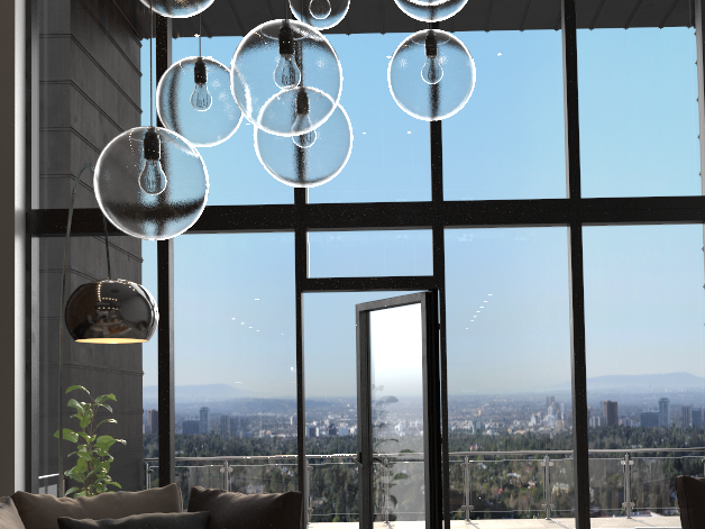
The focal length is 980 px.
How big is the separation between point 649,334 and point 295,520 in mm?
2921

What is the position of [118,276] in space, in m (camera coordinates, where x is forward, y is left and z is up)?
(6.31, 1.47, -0.09)

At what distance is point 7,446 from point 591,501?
3.57m

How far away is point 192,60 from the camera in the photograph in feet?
8.85

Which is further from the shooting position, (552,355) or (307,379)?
(307,379)

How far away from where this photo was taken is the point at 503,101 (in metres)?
6.33

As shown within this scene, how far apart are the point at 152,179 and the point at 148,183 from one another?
0.01 meters

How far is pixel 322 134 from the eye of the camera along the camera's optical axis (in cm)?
233

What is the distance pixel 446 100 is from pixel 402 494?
13.6 ft

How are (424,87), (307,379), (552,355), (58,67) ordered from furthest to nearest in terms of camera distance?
(307,379) > (58,67) > (552,355) > (424,87)

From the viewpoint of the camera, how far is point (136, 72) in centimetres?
650

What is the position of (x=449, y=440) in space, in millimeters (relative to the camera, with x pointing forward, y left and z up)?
(6035, -605, -1098)

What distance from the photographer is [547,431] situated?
19.7ft

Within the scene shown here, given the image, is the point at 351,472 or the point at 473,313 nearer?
the point at 473,313

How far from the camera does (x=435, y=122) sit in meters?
6.23

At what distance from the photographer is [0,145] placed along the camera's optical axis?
244 inches

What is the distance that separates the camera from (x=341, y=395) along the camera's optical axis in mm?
23459

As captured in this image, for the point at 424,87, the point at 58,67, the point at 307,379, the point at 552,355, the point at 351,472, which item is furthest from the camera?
the point at 307,379

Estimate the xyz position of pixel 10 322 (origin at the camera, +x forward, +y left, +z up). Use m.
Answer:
(6.04, 2.06, -0.36)

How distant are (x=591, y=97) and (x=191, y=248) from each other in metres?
2.71

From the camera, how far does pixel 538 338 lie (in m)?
6.10

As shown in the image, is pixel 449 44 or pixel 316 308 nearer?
pixel 449 44

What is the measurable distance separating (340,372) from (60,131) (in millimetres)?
17500
